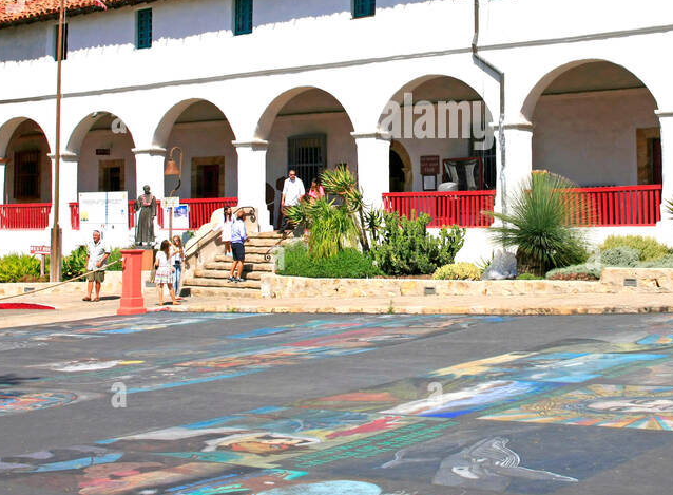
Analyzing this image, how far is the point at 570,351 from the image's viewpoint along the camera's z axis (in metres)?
12.0

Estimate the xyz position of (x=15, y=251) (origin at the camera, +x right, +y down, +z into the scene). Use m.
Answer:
(-8.56, 0.08, 30.79)

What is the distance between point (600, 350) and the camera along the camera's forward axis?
11.9 metres

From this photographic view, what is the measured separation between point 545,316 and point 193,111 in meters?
17.7

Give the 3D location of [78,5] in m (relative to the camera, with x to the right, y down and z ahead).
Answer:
(-6.48, -6.10, 28.38)

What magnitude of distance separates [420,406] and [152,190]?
2016 cm

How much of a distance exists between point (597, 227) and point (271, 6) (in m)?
9.74

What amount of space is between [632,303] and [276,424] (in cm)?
773

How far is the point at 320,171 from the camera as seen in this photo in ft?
97.2

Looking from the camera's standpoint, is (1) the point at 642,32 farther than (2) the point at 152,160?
No

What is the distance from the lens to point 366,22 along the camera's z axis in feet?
78.8

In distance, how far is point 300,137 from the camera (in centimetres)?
2998

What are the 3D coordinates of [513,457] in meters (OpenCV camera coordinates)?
(1.18, 1.39, 7.42)

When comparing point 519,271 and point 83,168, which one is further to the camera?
point 83,168

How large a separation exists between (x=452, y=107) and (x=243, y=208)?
5.65 m

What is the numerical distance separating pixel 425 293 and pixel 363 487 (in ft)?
43.7

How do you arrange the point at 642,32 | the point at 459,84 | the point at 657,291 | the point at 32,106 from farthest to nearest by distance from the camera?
the point at 32,106
the point at 459,84
the point at 642,32
the point at 657,291

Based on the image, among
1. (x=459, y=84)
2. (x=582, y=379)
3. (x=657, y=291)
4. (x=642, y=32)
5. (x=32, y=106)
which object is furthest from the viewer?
(x=32, y=106)

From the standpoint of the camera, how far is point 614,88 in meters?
23.8

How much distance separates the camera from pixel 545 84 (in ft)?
70.8

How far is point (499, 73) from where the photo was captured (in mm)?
21845

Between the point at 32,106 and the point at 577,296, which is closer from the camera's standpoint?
the point at 577,296

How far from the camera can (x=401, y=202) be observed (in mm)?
23586
